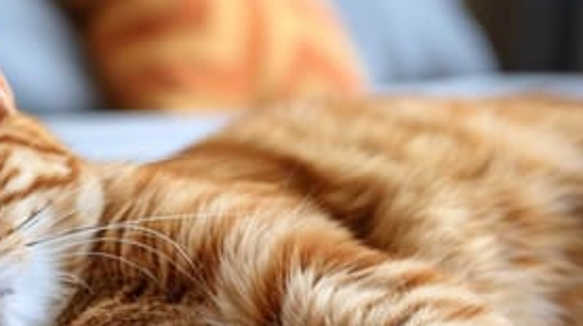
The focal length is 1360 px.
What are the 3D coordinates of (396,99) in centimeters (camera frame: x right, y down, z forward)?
(14, -8, 183)

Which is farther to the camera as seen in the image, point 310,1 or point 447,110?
point 310,1

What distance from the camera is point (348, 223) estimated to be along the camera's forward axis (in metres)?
1.47

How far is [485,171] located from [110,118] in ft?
3.22

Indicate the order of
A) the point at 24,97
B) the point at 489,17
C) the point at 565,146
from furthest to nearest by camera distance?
1. the point at 489,17
2. the point at 24,97
3. the point at 565,146

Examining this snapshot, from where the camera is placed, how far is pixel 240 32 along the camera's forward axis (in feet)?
8.66

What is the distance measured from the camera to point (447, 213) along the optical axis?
149cm

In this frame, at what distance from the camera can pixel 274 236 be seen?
1334 millimetres

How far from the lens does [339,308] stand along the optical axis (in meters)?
1.24

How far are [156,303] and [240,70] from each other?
1.31m

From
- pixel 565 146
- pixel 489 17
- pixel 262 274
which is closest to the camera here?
pixel 262 274

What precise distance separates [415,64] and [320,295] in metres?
1.99

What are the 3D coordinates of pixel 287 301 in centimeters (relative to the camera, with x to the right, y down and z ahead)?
(0, 13, 128)

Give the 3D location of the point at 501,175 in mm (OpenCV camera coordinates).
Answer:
(241, 15, 1590)

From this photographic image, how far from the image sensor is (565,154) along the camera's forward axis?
65.4 inches

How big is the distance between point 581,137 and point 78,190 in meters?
0.65

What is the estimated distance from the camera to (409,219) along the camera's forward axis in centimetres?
148

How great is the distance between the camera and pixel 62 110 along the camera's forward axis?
250 centimetres

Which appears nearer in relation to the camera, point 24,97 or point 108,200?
point 108,200

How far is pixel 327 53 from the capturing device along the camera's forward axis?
107 inches

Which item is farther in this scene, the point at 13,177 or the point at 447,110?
the point at 447,110

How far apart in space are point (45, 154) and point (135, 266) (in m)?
0.18

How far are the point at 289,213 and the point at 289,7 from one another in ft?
4.58
